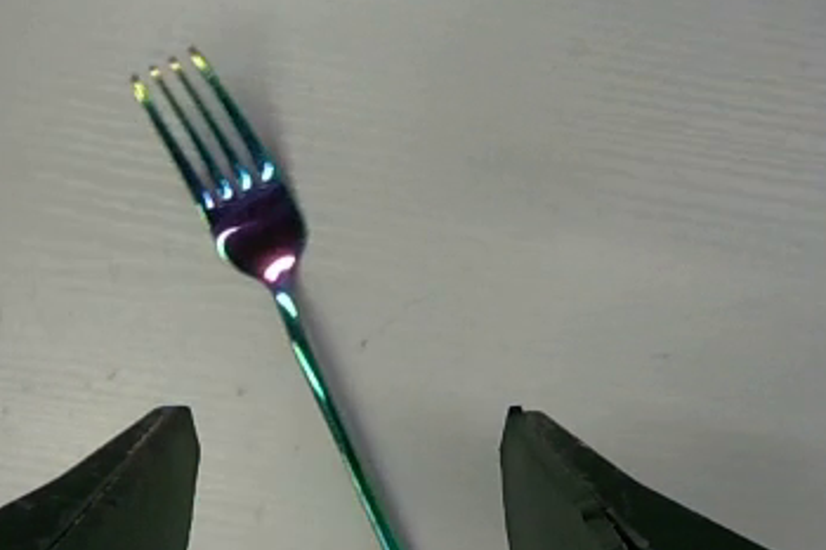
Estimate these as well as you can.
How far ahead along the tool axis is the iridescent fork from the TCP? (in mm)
95 millimeters
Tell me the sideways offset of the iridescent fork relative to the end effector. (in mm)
28 millimeters left
